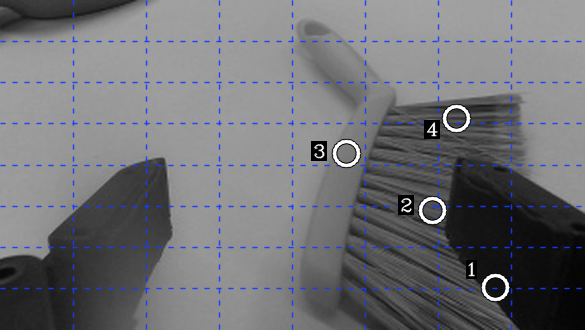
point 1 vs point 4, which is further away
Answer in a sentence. Between point 4 and point 1, the one that lies farther from the camera is point 4.
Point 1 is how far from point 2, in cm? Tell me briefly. From point 2 to point 1 it is 6.7 cm.
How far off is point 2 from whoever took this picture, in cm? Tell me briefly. The image puts point 2 at a depth of 14.5 cm.
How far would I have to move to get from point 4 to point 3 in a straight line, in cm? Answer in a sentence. A string stretched from point 4 to point 3 would measure 5.8 cm.
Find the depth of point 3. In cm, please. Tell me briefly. From the lens, point 3 is about 16.5 cm away.
